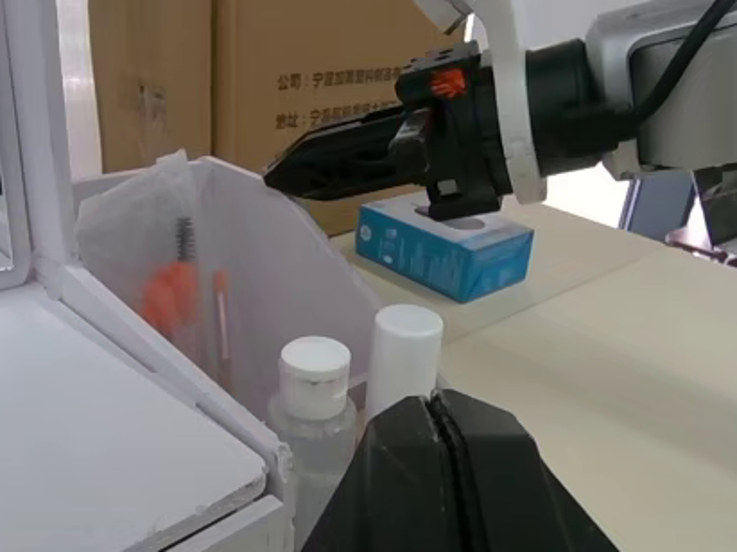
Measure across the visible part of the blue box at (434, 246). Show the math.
Actual span ≈ 14.2 cm
Endpoints: (359, 228), (526, 270)
Apparent span = √((526 − 359)² + (270 − 228)²) = 172 px
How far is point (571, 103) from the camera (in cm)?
25.7
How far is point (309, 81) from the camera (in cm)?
54.4
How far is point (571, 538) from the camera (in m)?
0.067
